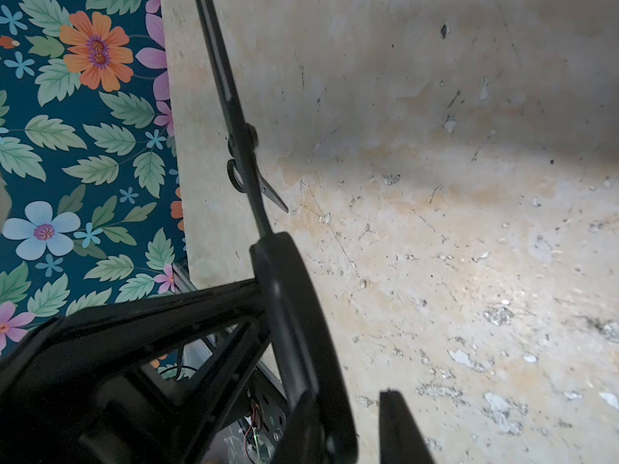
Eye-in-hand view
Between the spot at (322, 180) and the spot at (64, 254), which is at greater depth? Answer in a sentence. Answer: For the spot at (322, 180) versus the spot at (64, 254), the deeper object is the spot at (64, 254).
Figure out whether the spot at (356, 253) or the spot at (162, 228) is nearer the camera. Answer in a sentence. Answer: Measured from the camera, the closer of the spot at (162, 228) and the spot at (356, 253) is the spot at (356, 253).
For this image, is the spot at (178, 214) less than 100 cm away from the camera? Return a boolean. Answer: true
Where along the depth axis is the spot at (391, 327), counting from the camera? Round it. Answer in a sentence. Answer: The spot at (391, 327) appears at a camera distance of 24 cm.
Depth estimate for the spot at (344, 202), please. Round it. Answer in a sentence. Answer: Relative to the camera, the spot at (344, 202) sits at a depth of 26 cm.
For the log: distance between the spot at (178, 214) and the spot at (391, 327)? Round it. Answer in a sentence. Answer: As the crow flies, the spot at (178, 214) to the spot at (391, 327) is 50 cm.
